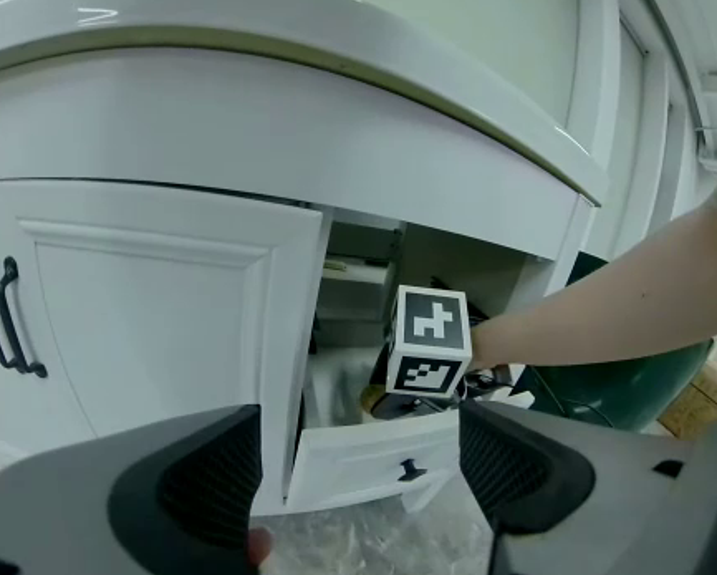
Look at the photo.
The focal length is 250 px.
How far does the camera sit from point x=148, y=204? No need to be exact. Answer: Approximately 130 mm.
Which has the larger depth value, point x=383, y=101 or point x=244, y=91? Answer: My answer is point x=383, y=101.
From the camera, how far is point x=257, y=478? No need to be exact. Answer: Estimated at 78 mm.
